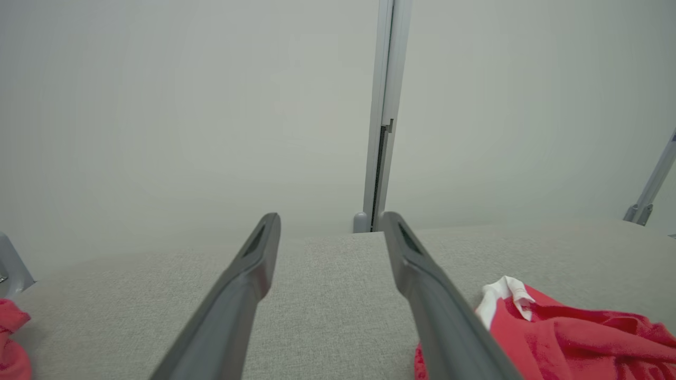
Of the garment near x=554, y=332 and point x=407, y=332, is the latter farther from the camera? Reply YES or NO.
YES.

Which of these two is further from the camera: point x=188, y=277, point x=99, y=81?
Point x=99, y=81.

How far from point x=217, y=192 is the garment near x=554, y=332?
Roughly 27 inches.

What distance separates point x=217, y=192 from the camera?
Roughly 26 inches.

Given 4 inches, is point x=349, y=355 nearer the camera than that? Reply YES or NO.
NO.

